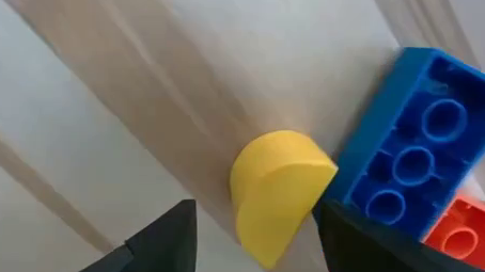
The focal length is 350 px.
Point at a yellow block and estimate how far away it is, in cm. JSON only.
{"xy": [284, 170], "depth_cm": 10.1}
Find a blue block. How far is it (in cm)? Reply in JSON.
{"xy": [439, 112], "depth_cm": 10.4}
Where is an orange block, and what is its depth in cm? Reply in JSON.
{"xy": [474, 233], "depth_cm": 11.5}
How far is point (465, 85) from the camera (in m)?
0.101
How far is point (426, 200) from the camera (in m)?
0.108
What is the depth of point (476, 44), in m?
0.115
